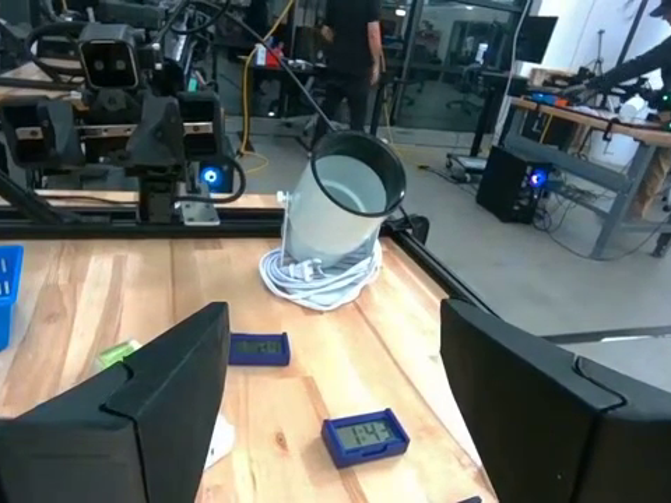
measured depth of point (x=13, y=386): 35.4 cm.
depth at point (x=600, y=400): 6.4 cm.
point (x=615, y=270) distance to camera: 303.9 cm.
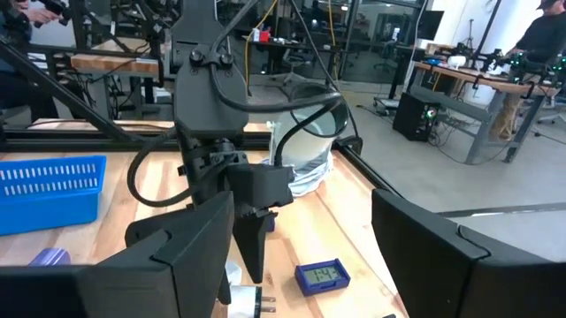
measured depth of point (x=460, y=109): 308.6 cm.
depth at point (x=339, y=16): 443.3 cm.
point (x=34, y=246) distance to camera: 35.6 cm.
